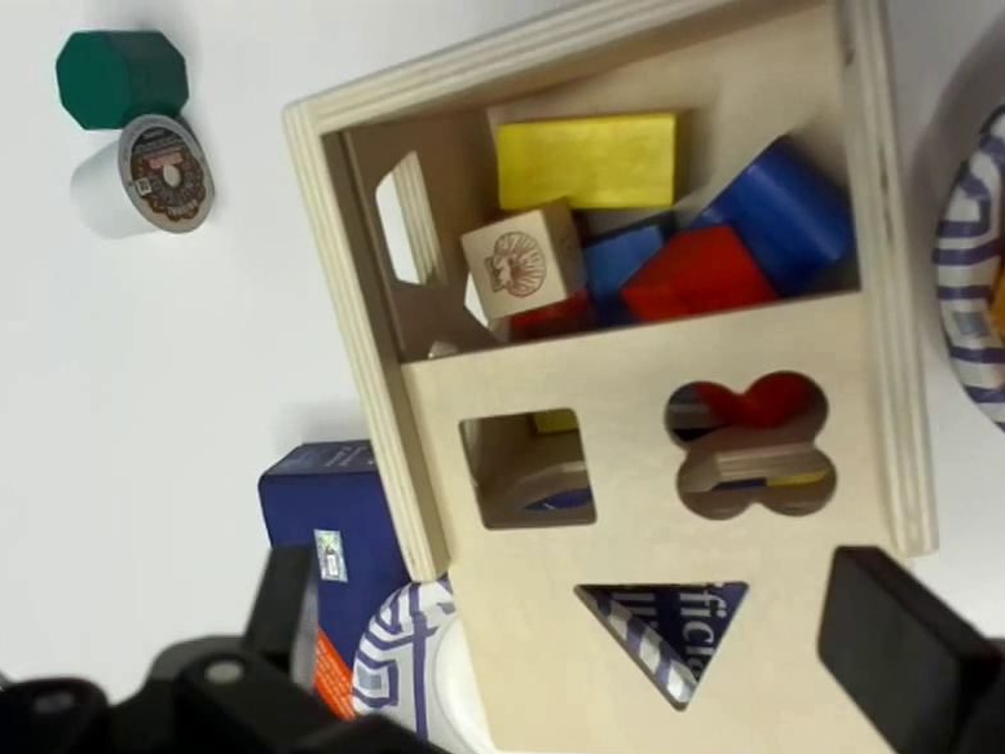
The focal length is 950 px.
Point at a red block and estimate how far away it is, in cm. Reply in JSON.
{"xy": [696, 276], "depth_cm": 29.9}
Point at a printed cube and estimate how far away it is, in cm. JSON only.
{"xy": [518, 261], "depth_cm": 31.5}
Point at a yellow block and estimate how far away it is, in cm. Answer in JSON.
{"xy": [589, 162], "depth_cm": 33.2}
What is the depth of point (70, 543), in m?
0.56
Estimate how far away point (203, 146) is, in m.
0.42
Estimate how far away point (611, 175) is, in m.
0.33
